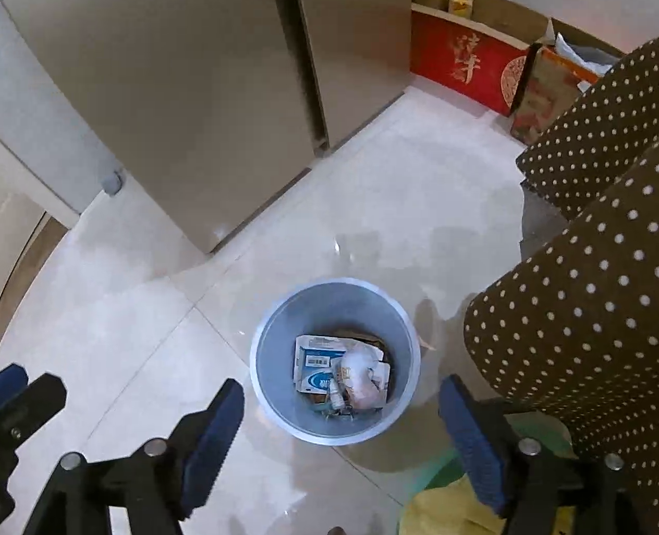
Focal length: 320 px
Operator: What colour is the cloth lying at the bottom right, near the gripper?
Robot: The cloth is yellow.
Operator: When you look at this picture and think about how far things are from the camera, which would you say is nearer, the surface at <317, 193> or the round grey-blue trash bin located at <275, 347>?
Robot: The round grey-blue trash bin located at <275, 347>.
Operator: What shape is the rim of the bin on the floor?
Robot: The rim of the bin is round.
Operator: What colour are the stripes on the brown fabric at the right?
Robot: It has pale dots, not stripes.
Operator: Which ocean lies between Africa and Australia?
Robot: The Indian Ocean
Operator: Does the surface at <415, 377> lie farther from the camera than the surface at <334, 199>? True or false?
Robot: False.
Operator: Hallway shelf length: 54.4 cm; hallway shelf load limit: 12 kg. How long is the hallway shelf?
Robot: 54.4 cm
